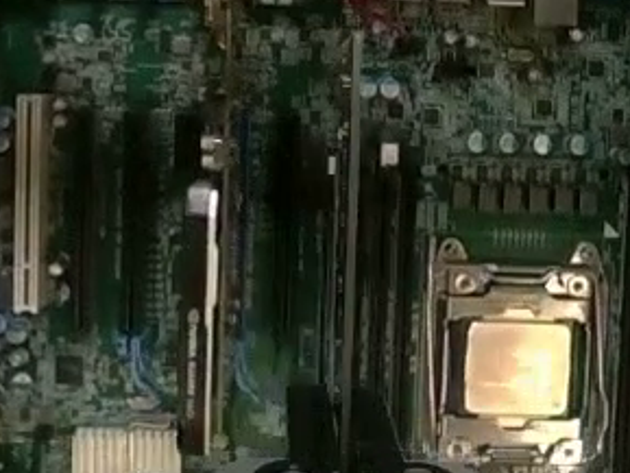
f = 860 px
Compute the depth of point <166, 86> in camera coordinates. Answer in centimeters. 34.0 centimeters
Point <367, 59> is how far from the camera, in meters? 0.342 meters
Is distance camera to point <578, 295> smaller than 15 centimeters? No
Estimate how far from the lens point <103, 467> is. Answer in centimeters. 35.2 centimeters
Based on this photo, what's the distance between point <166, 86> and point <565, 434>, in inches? 8.5 inches
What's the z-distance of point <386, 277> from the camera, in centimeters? 35.2 centimeters
